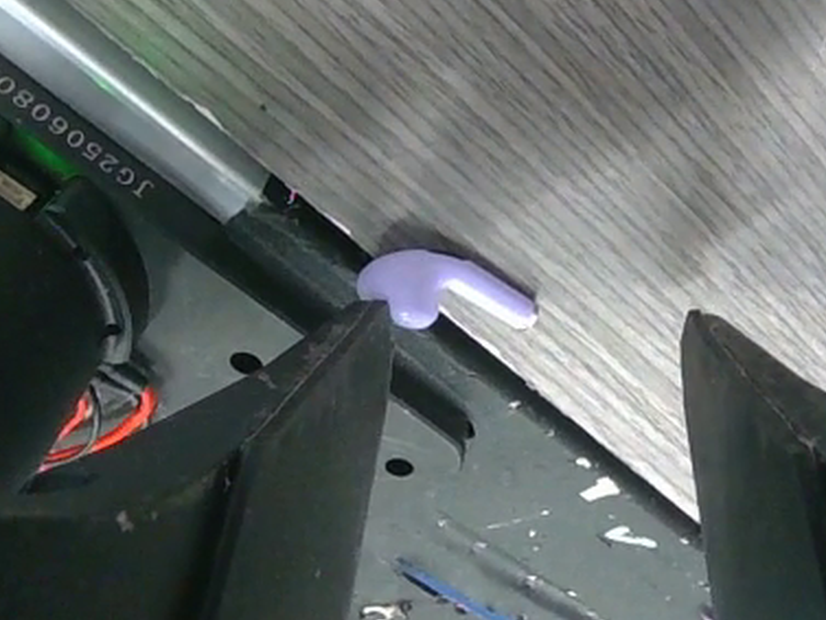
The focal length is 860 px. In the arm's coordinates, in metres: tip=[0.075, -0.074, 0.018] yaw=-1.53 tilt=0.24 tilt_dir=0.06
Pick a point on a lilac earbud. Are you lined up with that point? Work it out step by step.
Lilac earbud: pixel (408, 281)
Going straight down, the gripper lands at: (532, 276)
Offset right in the picture ≈ -0.022 m
Offset up in the picture ≈ 0.004 m
Picture right, in the arm's axes = (cos(yaw), sin(yaw)) = (cos(-1.53), sin(-1.53)) = (0.041, -0.999)
Picture up, in the arm's axes = (-sin(yaw), cos(yaw)) = (0.999, 0.041)
Move = offset right × picture right + offset up × picture up = -0.022 × (0.041, -0.999) + 0.004 × (0.999, 0.041) = (0.003, 0.022) m
Target = tip + move = (0.075, -0.074) + (0.003, 0.022) = (0.078, -0.052) m
Distance to move = √(0.003² + 0.022²) = 0.022 m
Lined up (within 0.02 m)? 0.022 ≥ 0.02, so no
